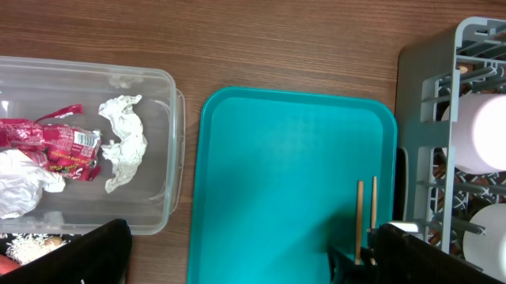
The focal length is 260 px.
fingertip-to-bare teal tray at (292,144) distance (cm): 31
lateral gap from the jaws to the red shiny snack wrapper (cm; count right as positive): -26
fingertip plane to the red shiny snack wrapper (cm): 24
